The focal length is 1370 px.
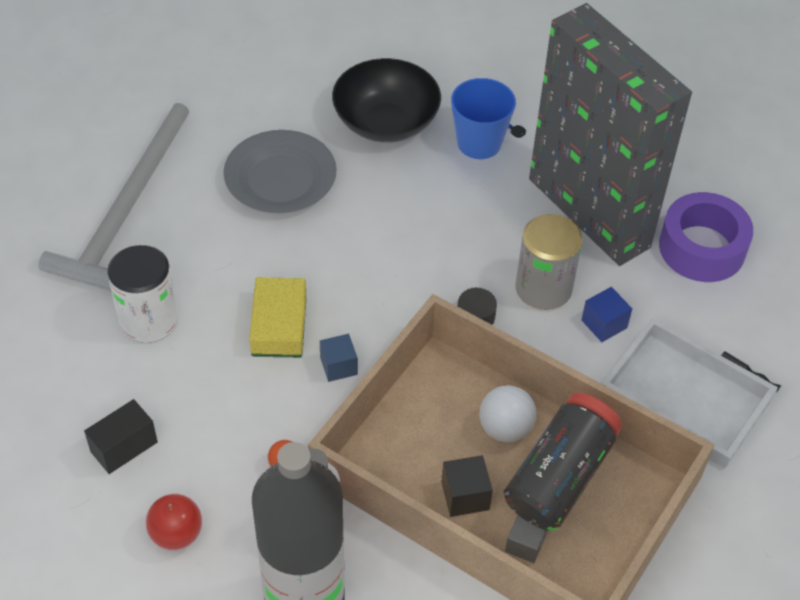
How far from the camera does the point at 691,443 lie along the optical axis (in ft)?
5.129

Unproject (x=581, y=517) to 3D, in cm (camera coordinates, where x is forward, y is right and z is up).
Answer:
(157.6, 20.8, -25.0)

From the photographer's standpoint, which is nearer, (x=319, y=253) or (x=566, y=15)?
(x=566, y=15)

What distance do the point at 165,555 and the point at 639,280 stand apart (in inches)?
27.61

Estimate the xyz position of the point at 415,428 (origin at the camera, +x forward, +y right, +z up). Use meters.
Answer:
(1.643, 0.019, -0.154)

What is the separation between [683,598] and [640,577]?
0.169 feet

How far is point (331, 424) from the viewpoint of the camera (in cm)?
156.0

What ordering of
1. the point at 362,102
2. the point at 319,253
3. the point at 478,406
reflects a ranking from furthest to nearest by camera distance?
the point at 362,102 → the point at 319,253 → the point at 478,406

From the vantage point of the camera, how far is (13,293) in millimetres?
1755

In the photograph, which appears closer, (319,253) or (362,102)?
(319,253)

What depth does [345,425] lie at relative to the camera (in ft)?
5.233

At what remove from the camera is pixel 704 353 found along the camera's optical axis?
169.5 cm

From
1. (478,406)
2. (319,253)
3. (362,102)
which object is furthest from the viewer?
(362,102)

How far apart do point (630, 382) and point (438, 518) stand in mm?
342

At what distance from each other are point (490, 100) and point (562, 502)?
2.173 feet

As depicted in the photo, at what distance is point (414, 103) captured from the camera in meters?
1.965

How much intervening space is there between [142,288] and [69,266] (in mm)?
173

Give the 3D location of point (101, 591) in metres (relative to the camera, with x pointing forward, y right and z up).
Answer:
(1.511, -0.328, -0.321)

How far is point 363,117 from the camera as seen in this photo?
1.953 meters

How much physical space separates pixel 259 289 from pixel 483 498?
39.7cm

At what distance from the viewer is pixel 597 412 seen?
1.514 meters

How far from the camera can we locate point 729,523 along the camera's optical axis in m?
1.579
